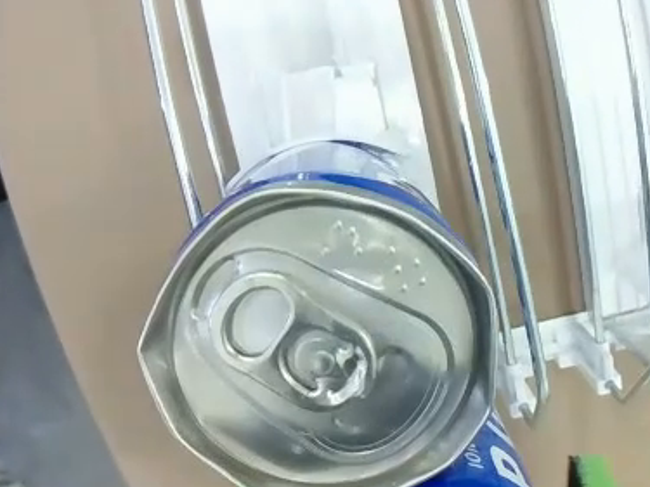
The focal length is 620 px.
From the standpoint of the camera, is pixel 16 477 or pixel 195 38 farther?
pixel 16 477

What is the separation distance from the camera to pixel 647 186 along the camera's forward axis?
8.33 inches

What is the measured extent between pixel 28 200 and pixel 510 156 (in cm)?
18.5

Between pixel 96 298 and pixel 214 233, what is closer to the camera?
pixel 214 233

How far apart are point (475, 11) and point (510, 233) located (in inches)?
3.23

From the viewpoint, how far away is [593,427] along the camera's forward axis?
0.245 meters

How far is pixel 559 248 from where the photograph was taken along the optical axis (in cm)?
22.6

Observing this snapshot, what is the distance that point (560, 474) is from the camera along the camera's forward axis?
0.251 m

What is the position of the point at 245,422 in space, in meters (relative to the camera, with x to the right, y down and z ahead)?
(-0.012, 0.026, 0.091)

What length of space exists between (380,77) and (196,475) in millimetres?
179

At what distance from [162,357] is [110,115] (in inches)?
6.28

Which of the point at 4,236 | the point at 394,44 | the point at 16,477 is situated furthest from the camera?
the point at 16,477

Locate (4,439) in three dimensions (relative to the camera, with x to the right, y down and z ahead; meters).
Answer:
(-0.767, 0.430, 1.294)

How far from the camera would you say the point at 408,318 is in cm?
8.9

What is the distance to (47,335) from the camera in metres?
1.233

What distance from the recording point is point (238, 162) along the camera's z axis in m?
0.223

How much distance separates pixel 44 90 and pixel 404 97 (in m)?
0.135

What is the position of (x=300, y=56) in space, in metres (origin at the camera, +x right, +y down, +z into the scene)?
(-0.009, -0.065, 0.212)

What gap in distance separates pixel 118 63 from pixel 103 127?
0.024 meters

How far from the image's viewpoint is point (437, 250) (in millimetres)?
88

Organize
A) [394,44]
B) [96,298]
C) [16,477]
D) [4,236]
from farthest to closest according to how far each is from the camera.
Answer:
[16,477] → [4,236] → [96,298] → [394,44]

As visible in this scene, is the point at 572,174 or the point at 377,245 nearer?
the point at 377,245

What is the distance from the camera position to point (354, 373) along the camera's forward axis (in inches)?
3.54
